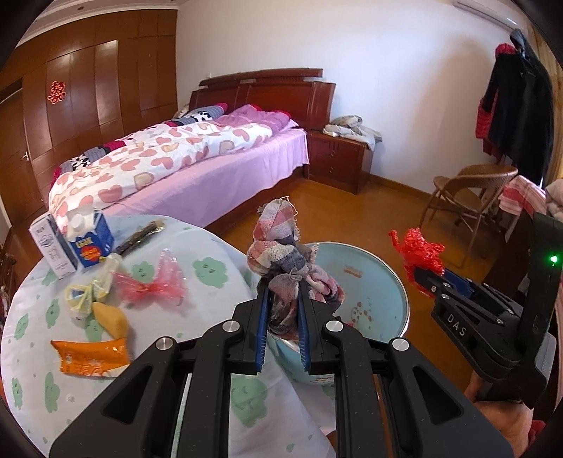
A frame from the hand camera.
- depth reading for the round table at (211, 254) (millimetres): 331
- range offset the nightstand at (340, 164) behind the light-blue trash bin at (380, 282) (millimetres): 1437
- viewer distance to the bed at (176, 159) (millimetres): 1017
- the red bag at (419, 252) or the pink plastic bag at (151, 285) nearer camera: red bag
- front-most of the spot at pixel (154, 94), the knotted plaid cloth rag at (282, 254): knotted plaid cloth rag at (282, 254)
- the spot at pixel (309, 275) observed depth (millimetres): 116
